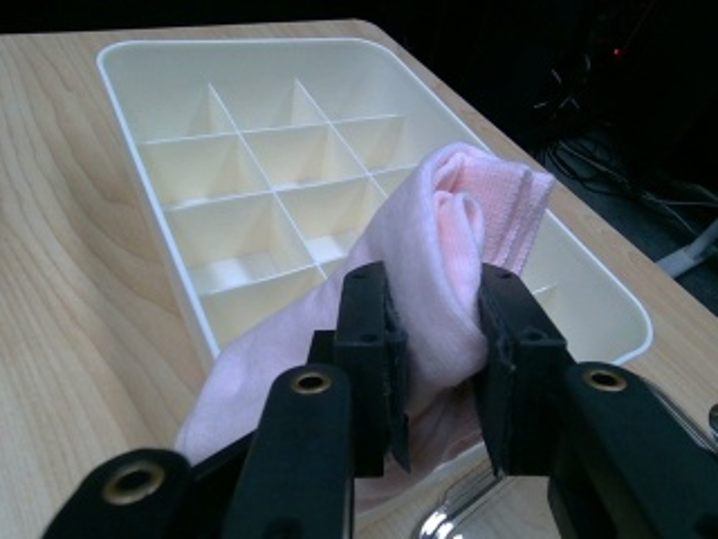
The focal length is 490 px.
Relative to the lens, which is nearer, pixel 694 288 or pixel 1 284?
pixel 1 284

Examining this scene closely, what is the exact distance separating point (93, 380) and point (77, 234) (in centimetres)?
9.9

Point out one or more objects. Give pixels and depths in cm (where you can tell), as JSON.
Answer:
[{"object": "pink folded cloth", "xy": [438, 239]}, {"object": "tray", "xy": [137, 84], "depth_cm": 30.7}]

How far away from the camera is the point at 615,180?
1494 mm

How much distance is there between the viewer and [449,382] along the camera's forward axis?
0.281 feet

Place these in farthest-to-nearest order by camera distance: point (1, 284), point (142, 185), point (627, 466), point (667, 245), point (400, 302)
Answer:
point (667, 245) > point (1, 284) > point (142, 185) > point (400, 302) > point (627, 466)

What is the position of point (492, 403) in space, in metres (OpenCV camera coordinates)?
(0.022, 0.022, 0.080)

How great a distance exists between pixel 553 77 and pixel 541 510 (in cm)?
145.8

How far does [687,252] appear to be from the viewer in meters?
1.317

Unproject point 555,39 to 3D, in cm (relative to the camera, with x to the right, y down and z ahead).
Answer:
(50.2, -58.7, 121.2)

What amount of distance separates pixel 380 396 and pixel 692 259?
5.076 feet

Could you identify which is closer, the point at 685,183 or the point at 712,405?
the point at 712,405

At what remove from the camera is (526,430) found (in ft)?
0.240

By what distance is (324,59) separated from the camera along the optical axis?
13.83 inches

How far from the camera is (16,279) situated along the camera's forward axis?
26.6 centimetres

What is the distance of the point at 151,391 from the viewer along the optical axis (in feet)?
0.785

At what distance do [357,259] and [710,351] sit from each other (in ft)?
1.066

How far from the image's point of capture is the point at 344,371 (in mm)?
72
